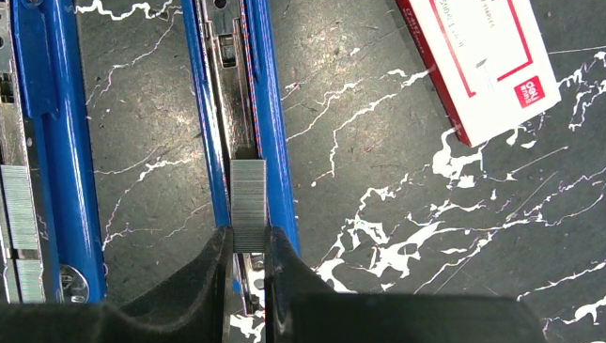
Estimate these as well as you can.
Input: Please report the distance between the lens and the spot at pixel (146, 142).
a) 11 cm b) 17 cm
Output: b
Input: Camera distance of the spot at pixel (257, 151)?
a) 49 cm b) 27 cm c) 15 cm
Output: c
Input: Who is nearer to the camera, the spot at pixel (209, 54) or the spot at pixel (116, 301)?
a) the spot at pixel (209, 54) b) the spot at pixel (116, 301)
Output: a
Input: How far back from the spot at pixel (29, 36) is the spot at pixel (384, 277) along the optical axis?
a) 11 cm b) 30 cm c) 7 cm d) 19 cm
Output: c
